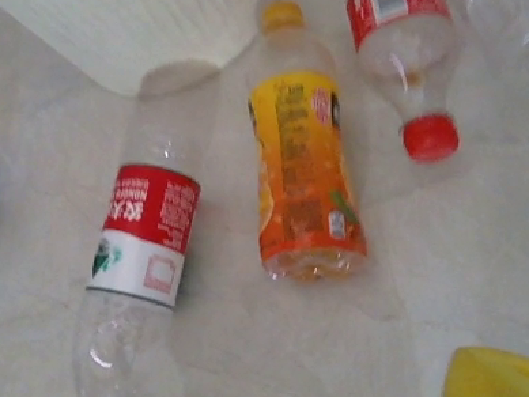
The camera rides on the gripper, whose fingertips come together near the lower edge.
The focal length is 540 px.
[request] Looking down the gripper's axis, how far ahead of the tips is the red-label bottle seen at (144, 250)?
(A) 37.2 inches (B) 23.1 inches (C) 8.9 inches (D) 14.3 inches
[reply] C
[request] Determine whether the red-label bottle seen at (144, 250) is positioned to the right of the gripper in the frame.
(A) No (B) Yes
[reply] A
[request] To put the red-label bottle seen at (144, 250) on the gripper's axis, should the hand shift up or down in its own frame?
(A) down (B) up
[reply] A
